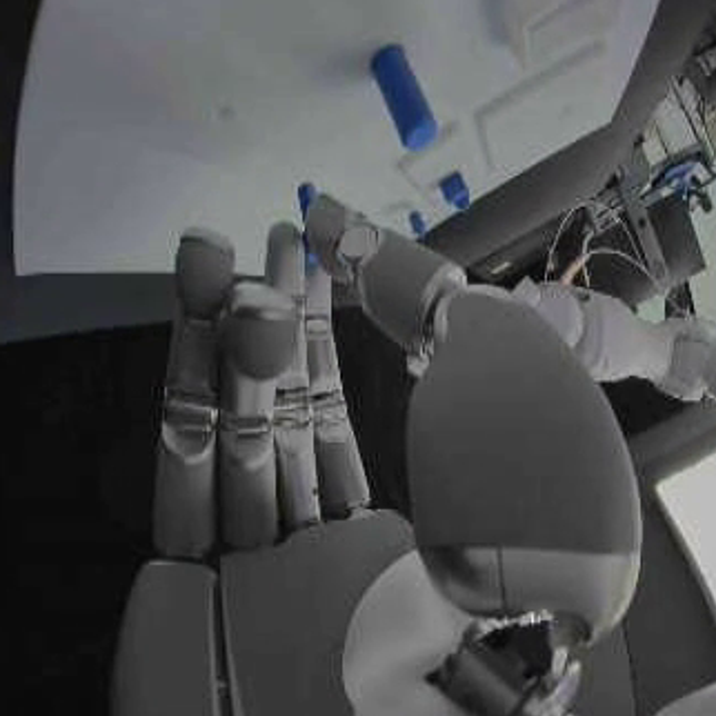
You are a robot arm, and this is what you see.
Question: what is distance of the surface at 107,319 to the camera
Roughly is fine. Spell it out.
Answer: twenty-two centimetres

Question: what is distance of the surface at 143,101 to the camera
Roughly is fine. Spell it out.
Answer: eight centimetres

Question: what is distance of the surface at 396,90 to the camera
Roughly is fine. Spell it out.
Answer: ten centimetres

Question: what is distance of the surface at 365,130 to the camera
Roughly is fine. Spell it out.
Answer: sixteen centimetres

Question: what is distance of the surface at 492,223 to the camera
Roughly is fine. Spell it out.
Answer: forty-seven centimetres

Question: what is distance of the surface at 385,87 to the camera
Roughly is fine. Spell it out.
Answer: eleven centimetres

